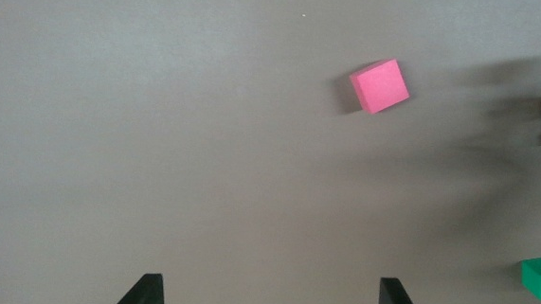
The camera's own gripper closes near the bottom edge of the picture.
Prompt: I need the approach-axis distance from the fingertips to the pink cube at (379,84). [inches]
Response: around 14.6 inches

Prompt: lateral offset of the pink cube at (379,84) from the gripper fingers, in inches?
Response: 5.1 inches to the right

